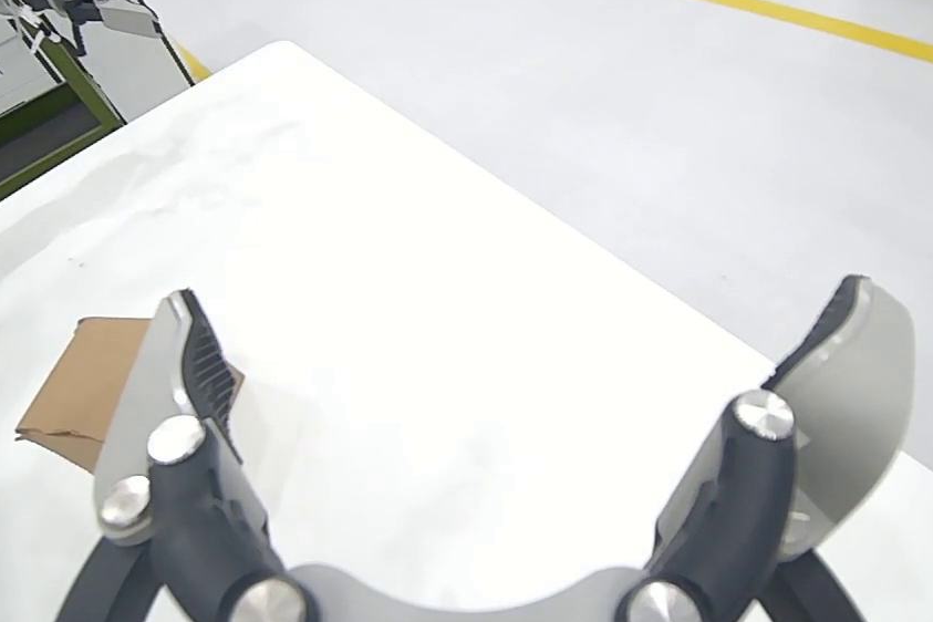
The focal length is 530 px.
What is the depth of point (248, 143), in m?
0.567
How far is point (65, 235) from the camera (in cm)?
51.9
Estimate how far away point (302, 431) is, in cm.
35.1
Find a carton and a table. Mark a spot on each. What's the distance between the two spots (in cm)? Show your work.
Carton: pixel (79, 381), depth ≈ 31.0 cm
Table: pixel (353, 194), depth ≈ 49.3 cm
Offset in the image plane ≈ 18.1 cm
Depth offset = 49.3 - 31.0 = 18.3 cm
Total distance = √(offset in the image plane² + depth offset²) = √(18.1² + 18.3²) = 25.7 cm
